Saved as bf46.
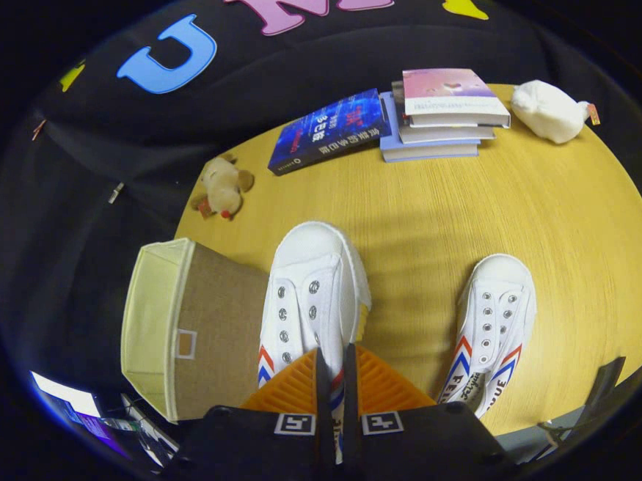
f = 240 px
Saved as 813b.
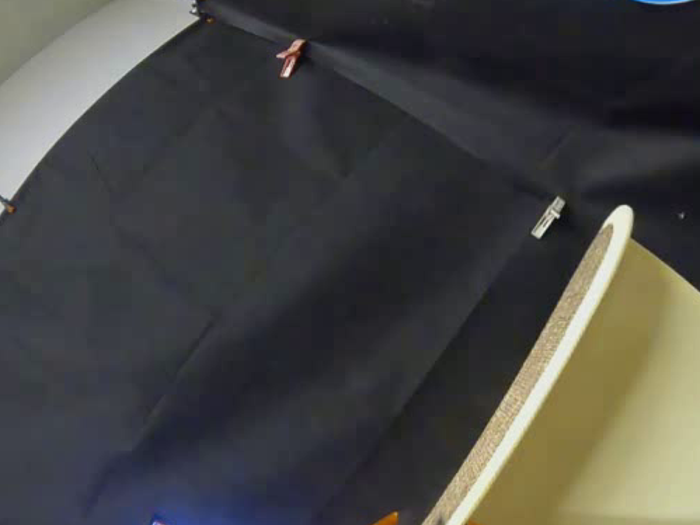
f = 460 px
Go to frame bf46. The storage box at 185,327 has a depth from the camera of 22.2 centimeters.
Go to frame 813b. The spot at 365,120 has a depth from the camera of 104.1 centimeters.
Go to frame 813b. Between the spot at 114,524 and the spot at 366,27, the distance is 132.1 centimeters.
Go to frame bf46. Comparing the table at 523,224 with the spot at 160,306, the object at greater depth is the spot at 160,306.
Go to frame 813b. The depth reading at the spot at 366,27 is 92.3 centimeters.
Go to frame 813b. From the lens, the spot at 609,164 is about 83.3 centimeters away.
